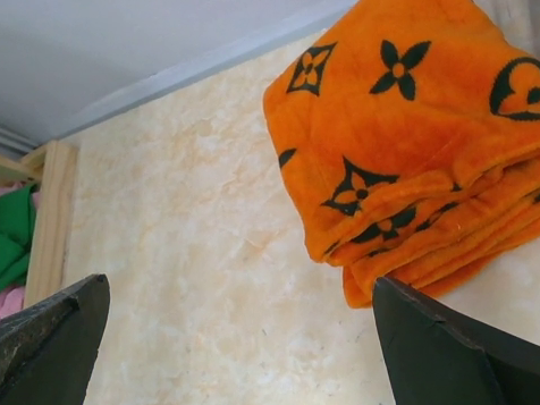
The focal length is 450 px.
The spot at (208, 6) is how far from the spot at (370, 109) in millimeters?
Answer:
~286 millimetres.
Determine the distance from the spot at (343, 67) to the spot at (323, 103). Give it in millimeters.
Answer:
~34 millimetres.
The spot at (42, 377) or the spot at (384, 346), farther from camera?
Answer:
The spot at (384, 346).
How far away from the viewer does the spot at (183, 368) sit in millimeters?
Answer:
~487 millimetres.
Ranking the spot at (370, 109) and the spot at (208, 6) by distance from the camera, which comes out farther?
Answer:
The spot at (208, 6).
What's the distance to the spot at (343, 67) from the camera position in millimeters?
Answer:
~381 millimetres.
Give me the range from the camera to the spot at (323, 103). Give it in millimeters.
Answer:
~384 millimetres.
